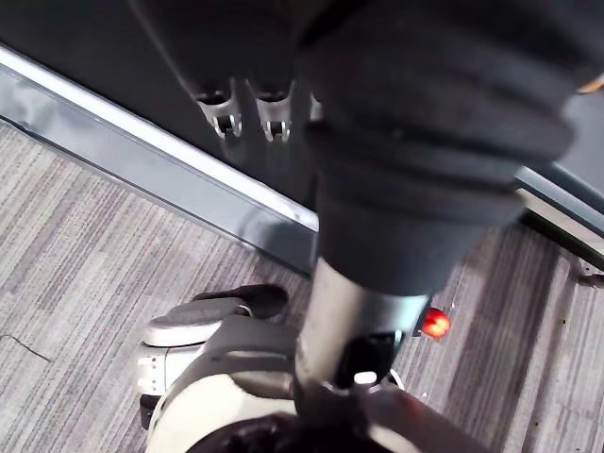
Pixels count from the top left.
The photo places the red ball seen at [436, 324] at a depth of 0.555 metres.
